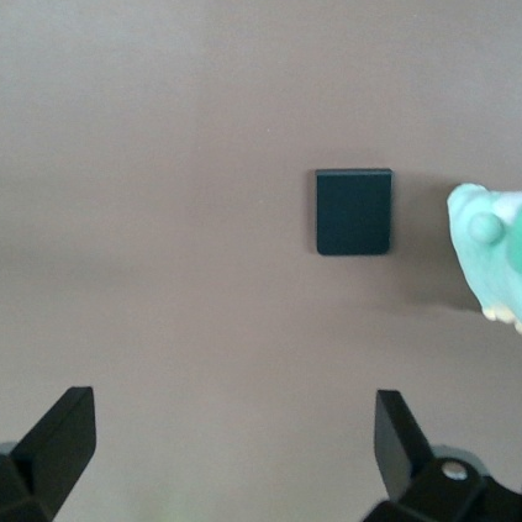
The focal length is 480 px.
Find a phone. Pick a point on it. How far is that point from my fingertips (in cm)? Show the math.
Where the fingertips would meet: pixel (239, 401), depth ≈ 16.4 cm
Phone: pixel (353, 212), depth ≈ 46.5 cm
Forward = object depth - fingertip depth = 46.5 - 16.4 = 30.1 cm
Right of the fingertips ≈ 9.1 cm
Down from the fingertips ≈ -7.4 cm
Total distance = √(forward² + right² + down²) = √(30.1² + 9.1² + (-7.4)²) = 32.3 cm
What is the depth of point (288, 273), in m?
0.487
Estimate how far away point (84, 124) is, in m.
0.461
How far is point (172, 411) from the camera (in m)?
0.532
